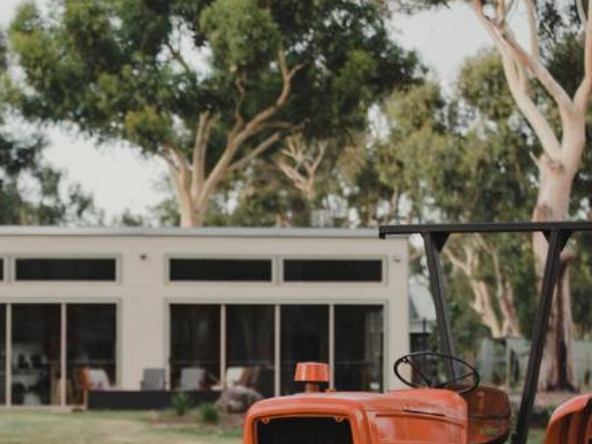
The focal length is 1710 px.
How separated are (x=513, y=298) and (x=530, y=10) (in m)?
29.0

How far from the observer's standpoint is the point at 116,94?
49903mm

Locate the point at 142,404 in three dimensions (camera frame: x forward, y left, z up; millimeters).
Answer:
(35157, 3154, -3774)

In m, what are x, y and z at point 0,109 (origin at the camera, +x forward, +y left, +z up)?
(53.15, 9.22, 3.54)

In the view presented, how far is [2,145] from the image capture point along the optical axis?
53935 mm

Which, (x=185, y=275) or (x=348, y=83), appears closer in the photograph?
(x=185, y=275)

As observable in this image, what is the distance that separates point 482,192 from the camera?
2333 inches

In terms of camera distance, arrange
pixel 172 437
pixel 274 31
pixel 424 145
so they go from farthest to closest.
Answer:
1. pixel 424 145
2. pixel 274 31
3. pixel 172 437

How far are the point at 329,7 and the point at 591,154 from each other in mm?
13453

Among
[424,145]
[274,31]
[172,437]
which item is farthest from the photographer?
[424,145]

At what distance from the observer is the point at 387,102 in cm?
6102

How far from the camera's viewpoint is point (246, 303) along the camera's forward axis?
1557 inches

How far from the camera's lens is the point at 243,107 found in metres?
50.8

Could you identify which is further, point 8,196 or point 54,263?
point 8,196

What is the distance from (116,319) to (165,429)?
36.8ft

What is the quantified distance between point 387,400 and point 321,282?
32509 mm

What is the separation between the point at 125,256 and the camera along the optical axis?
128 ft

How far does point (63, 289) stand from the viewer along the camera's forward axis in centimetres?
3869

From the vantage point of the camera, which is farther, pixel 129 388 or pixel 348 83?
pixel 348 83

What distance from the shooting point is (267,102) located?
167 ft

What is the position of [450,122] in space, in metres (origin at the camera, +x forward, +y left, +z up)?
(60.58, -5.35, 3.45)

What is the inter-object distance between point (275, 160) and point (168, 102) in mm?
14695

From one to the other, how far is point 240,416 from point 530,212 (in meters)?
31.1
